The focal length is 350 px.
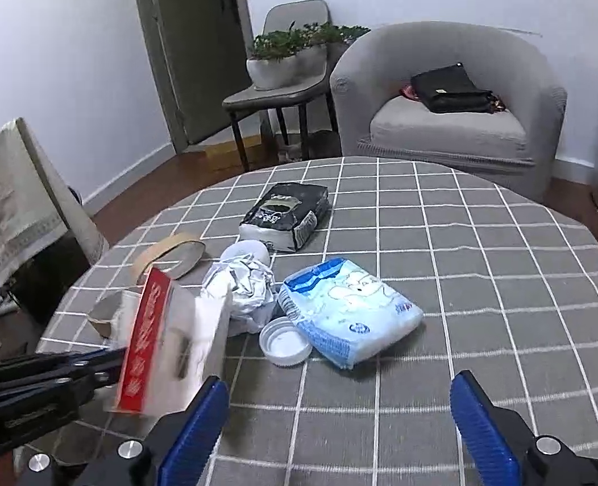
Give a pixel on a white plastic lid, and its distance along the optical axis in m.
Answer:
[283,341], 0.200 m

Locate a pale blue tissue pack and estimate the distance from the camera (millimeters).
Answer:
(351, 311), 185 millimeters

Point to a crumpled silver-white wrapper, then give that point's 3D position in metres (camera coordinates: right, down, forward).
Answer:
(240, 291), at (-0.035, 0.028, 0.203)

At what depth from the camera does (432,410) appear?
149 millimetres

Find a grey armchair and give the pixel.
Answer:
(444,129)

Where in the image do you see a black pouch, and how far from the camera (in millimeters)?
(285, 215), 278 millimeters

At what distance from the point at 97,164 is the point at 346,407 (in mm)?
2237

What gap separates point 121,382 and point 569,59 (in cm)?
169.6

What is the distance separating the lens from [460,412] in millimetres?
92

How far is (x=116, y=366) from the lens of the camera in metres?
0.16

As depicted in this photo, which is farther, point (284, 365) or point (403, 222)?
point (403, 222)

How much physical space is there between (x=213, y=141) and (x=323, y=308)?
241.4 centimetres

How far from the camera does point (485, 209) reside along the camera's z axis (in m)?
0.28

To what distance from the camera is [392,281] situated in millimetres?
230

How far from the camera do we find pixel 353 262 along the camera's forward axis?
0.25 meters

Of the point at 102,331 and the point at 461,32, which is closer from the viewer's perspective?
the point at 102,331

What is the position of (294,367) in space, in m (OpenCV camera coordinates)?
(-0.004, 0.070, 0.189)

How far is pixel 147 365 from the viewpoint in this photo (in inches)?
5.69

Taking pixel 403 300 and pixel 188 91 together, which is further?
pixel 188 91

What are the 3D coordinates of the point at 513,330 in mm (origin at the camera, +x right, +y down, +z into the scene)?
(127, 50, 175)

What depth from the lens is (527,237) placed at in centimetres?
23.9

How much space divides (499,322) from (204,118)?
269.8 cm
